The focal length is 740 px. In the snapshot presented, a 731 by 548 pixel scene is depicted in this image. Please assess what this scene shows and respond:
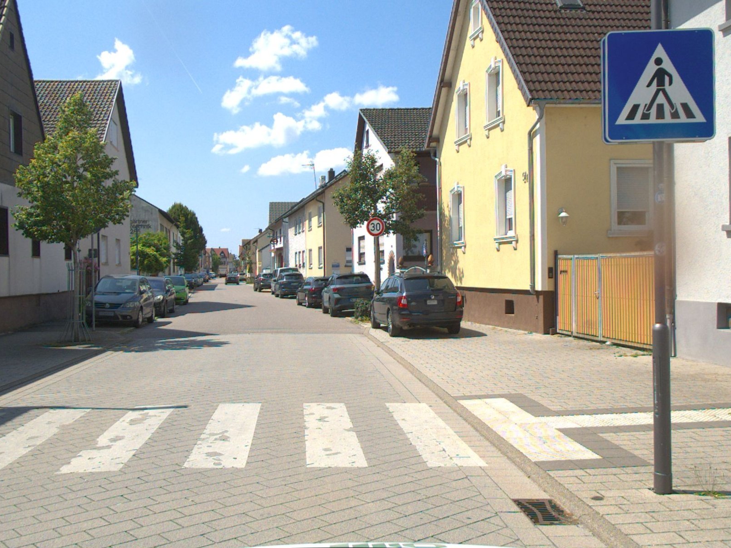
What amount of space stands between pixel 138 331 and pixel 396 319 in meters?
9.14

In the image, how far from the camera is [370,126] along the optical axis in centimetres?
3398

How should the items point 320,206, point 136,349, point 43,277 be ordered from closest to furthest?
point 136,349 < point 43,277 < point 320,206

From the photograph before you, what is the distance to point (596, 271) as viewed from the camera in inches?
611

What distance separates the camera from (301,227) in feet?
198

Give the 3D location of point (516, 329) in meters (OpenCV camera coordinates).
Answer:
(3.82, 1.33, 18.75)

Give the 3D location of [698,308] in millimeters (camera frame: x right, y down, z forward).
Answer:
(5395, 529, 12078)

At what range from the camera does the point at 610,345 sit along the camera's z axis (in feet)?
47.7

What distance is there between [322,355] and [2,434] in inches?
290

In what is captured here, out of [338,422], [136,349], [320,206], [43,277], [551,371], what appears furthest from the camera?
[320,206]

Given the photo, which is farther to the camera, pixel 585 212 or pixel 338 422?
pixel 585 212

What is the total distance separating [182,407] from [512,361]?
6.14 metres

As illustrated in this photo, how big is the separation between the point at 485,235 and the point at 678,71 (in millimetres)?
15543

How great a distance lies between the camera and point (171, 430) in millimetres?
7448

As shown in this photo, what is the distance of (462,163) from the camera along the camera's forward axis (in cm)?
2240

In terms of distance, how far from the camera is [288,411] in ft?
27.9

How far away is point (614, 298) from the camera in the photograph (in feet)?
48.8

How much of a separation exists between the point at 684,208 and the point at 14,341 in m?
15.7

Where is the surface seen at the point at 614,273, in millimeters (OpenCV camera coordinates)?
(4957, -6, 14836)

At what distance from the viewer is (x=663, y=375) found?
414 inches

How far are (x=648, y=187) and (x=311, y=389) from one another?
11250 mm

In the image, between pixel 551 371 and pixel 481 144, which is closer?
pixel 551 371

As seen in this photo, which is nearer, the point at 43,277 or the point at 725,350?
the point at 725,350
